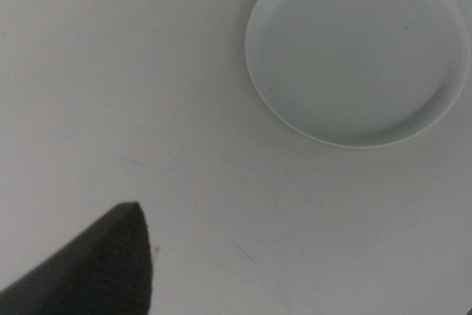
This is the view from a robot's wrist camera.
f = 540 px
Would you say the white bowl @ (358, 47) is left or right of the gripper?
right
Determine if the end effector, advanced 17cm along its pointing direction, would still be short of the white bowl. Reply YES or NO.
YES
